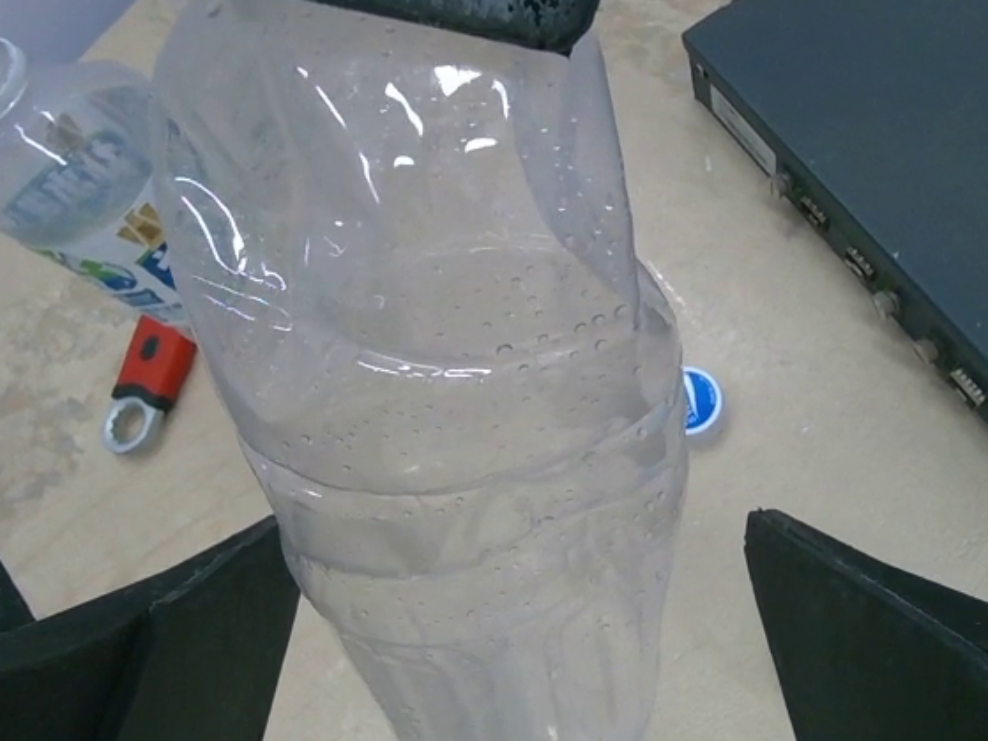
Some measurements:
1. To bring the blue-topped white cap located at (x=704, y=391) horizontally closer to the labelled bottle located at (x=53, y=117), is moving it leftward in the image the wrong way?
no
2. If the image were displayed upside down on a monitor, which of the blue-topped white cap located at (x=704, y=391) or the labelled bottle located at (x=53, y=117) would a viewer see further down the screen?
the labelled bottle
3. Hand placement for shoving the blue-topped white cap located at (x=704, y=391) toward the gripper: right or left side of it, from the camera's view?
right
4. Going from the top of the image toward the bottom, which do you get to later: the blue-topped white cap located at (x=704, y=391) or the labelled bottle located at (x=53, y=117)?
the blue-topped white cap
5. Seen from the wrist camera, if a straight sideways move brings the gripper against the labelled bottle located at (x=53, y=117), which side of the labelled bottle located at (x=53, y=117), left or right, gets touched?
right
